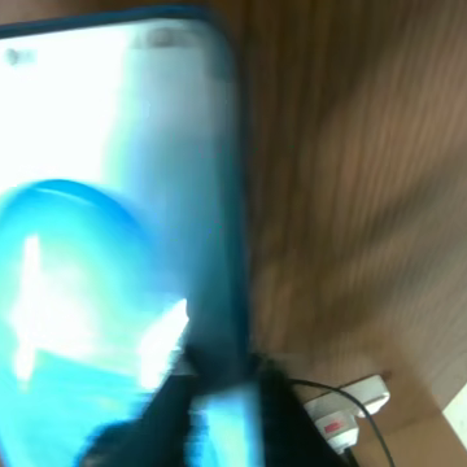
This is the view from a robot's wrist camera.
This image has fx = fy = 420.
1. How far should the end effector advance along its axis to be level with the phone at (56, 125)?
17 millimetres
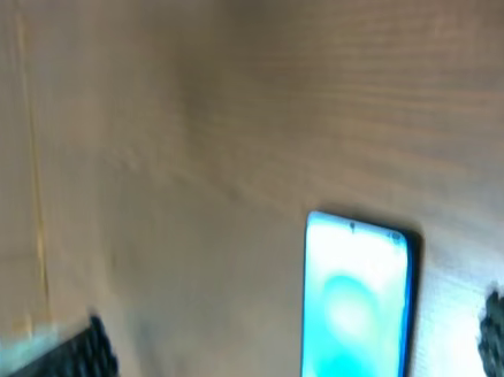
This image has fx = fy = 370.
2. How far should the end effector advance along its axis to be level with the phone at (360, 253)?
114 millimetres
